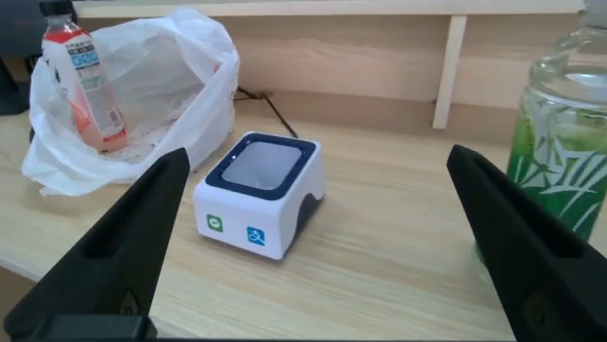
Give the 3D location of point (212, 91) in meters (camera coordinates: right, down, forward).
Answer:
(-0.117, -0.101, 0.428)

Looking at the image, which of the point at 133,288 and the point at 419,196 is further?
the point at 419,196

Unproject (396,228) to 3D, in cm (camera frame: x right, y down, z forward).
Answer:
(9.5, 6.0, 35.1)

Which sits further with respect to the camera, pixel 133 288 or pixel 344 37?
pixel 344 37

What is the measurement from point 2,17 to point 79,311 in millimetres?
891

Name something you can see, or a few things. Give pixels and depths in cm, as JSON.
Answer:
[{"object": "green bottle", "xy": [570, 150], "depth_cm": 19.9}]

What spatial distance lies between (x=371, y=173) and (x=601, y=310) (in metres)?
0.37

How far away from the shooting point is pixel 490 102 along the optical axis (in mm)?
555

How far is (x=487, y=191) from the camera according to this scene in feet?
0.33

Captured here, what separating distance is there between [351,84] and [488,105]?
0.24 meters

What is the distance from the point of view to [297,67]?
2.186 feet

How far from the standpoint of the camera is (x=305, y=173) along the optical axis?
324 mm

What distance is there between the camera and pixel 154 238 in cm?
9.3

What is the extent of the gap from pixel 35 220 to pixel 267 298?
1.061 feet

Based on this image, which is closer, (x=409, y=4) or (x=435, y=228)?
(x=435, y=228)

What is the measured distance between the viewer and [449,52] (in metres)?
0.46

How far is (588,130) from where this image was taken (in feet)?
0.62

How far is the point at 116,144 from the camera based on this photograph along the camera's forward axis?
1.693 feet
